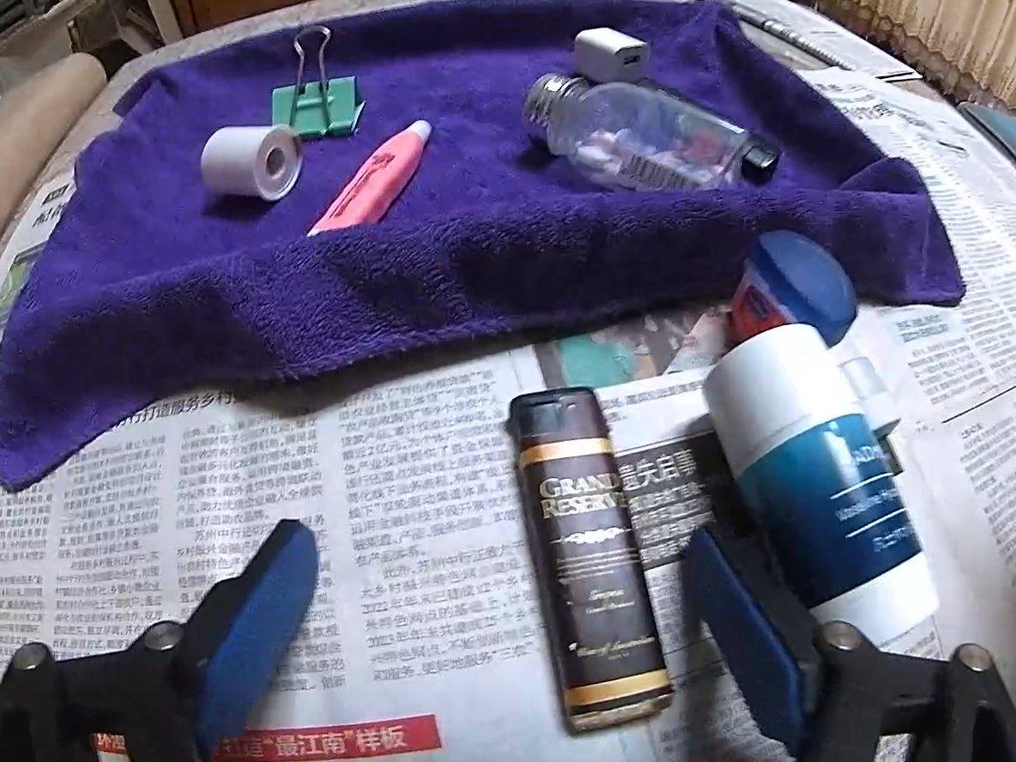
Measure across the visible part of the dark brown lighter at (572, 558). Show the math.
Physical size ≈ 2.2 cm
Edges: (536, 566), (636, 545)
Size in pixels = √((636 − 536)² + (566 − 545)²) = 102 px
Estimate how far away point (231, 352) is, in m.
0.127
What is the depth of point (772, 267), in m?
0.124
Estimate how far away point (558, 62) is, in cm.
25.1
